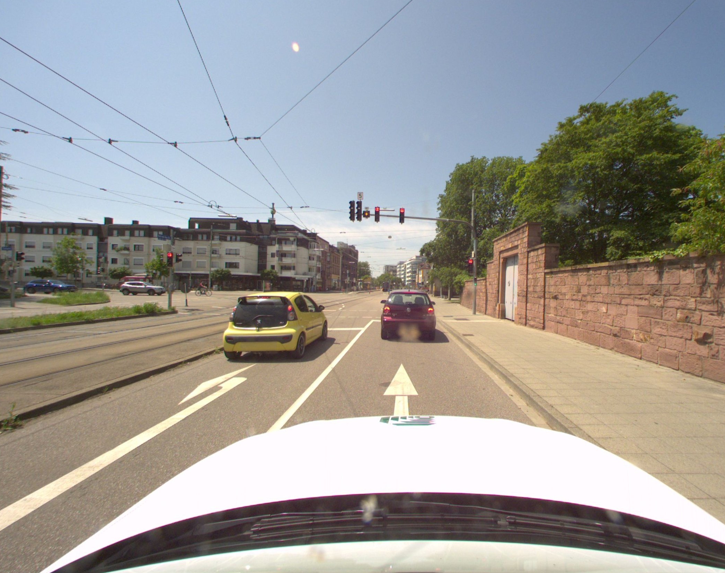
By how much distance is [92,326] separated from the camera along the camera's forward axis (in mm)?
12703

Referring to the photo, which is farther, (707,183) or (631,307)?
(631,307)

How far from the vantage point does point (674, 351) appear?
16.8ft

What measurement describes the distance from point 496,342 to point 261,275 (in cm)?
6884

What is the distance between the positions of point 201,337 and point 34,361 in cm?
366

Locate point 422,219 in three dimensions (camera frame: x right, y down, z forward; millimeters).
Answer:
(3537, -3774, 18878)

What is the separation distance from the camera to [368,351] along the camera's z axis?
26.2ft

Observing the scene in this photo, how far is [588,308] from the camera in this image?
7.77 m

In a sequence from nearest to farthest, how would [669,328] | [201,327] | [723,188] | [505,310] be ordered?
1. [723,188]
2. [669,328]
3. [201,327]
4. [505,310]

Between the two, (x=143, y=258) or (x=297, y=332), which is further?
(x=143, y=258)

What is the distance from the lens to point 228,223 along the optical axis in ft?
252

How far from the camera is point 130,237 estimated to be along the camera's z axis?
71863 mm

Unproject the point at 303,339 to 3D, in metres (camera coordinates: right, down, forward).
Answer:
(-1.26, 1.17, 7.73)

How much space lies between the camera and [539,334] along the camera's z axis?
932cm

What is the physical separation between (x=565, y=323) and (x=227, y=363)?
870 centimetres

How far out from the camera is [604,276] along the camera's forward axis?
280 inches

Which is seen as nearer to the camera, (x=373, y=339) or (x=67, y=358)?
(x=67, y=358)

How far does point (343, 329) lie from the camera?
11987 millimetres

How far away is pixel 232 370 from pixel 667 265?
26.5 feet

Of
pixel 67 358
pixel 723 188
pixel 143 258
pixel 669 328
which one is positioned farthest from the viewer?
pixel 143 258

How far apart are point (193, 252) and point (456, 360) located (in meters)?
76.6

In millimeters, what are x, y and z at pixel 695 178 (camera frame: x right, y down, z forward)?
(4590, -1472, 4105)

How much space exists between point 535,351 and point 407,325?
3517 millimetres
